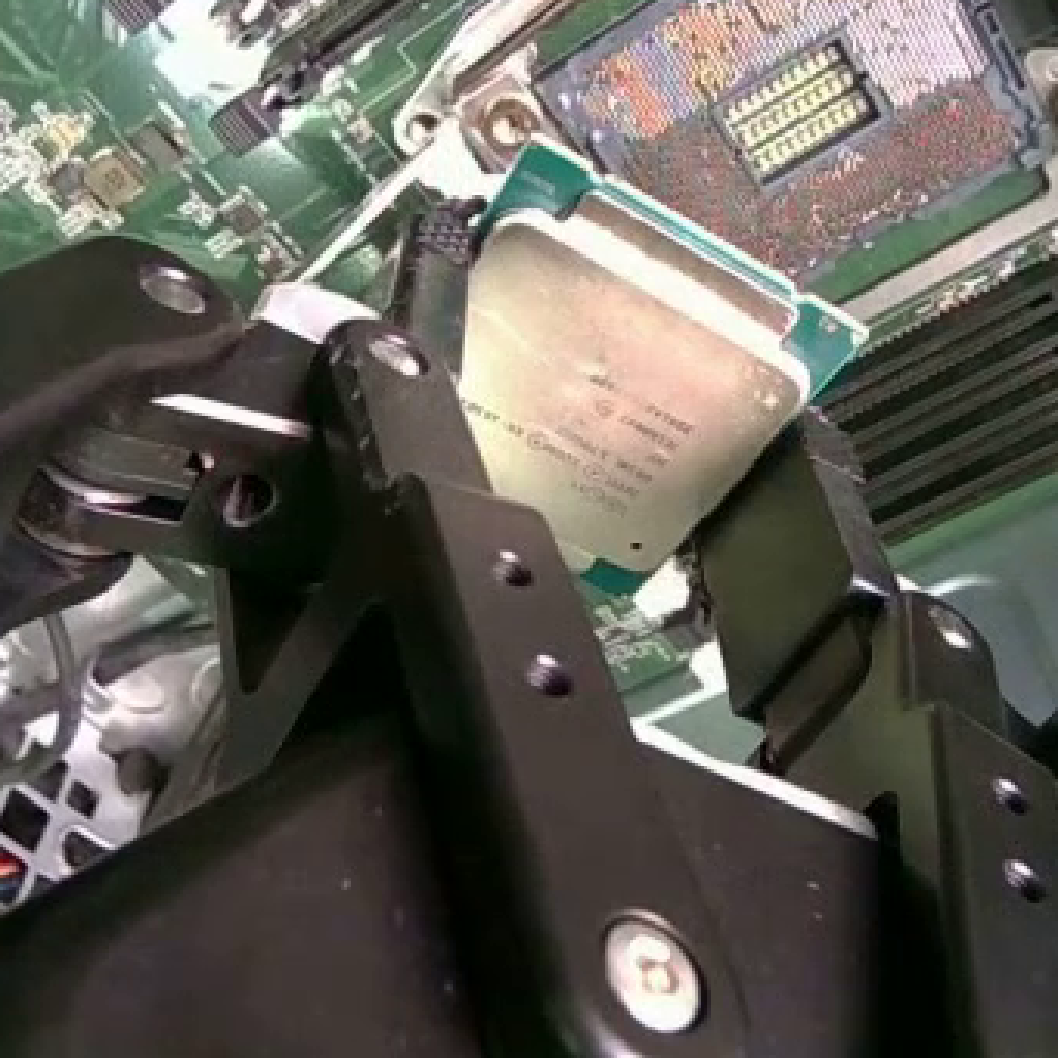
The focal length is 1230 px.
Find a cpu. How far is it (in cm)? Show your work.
Position in the image: (640, 398)
Opposite edges: (466, 290), (750, 468)
Apparent size = √((750 - 466)² + (468 - 290)²) = 335 px
True size ≈ 4.1 cm
Depth = focal length × true size / apparent size = 1230 × 4.1 / 335 = 15.1 cm
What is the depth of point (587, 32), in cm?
17.3
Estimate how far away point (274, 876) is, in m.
0.067
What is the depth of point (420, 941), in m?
0.068
